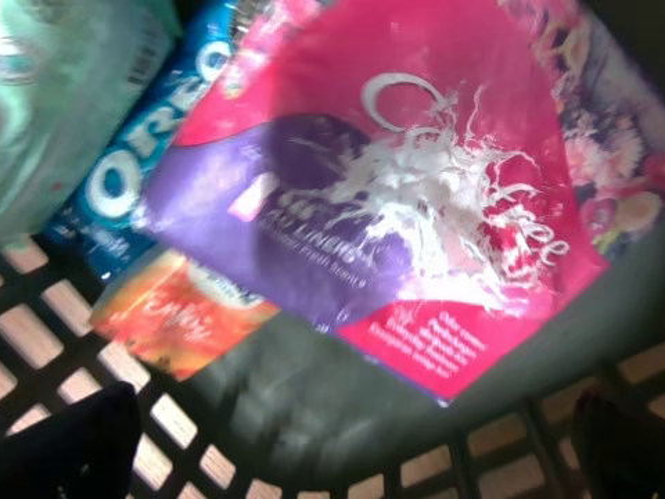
Query: Compute the distance along the gripper's forward axis from the finger tips to the orange packet at [178, 313]. In cm, please.
Result: Approximately 8.3 cm.
Query: In the end effector frame, what up/down move lines me up with the pale teal foil packet at [33, 69]? In cm, please.
Result: The pale teal foil packet at [33, 69] is 6.3 cm up.
Query: How far must I push the gripper forward so the fingertips line up with the pale teal foil packet at [33, 69]? In cm, please.
Result: 5.7 cm along the approach axis.
Query: Is the pale teal foil packet at [33, 69] positioned to the left or right of the gripper in this frame?
Result: Left!
Query: How far should the hand move laterally to line up with the orange packet at [178, 313]? In cm, please.
Result: Roughly 7.1 cm left for the orange packet at [178, 313].
